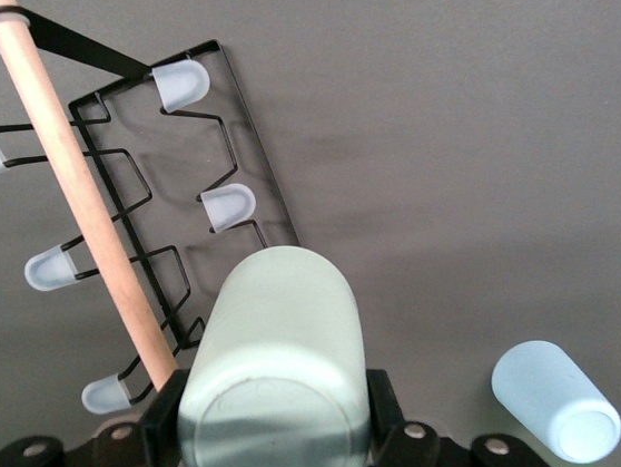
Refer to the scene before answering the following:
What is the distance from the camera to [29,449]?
0.103 meters

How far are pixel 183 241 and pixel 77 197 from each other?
18.8 centimetres

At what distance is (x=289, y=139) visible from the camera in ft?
1.169

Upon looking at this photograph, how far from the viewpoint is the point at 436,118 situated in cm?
35.8

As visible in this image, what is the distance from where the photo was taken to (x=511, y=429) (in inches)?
16.48

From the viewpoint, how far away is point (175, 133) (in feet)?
1.152

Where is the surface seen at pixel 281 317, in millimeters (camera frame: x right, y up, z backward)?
(-9, -27, -137)

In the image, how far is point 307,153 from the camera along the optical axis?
0.359 m

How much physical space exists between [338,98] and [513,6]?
153 millimetres

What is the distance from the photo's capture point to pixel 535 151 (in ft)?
1.205

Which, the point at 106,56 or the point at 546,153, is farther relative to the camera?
the point at 546,153

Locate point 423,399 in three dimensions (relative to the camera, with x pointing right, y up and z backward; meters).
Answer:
(0.108, -0.158, -0.409)

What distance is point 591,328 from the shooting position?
1.321ft

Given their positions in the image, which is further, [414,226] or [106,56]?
[414,226]

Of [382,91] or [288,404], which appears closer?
[288,404]

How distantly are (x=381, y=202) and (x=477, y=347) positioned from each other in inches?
6.53

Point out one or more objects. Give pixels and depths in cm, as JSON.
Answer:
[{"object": "sage green cup", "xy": [275, 388], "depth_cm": 11.6}, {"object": "pale blue cup", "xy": [554, 400], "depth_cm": 33.4}]

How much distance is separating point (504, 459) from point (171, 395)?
0.098m
